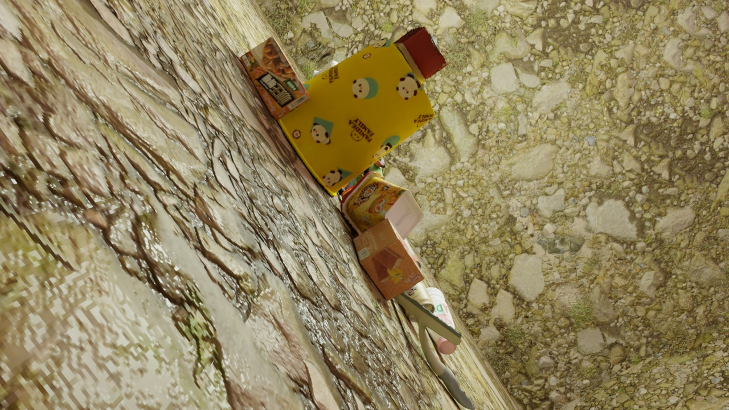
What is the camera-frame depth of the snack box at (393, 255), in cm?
91.2
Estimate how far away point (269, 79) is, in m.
0.939
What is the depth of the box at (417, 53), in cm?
102.3
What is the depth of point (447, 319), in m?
1.177
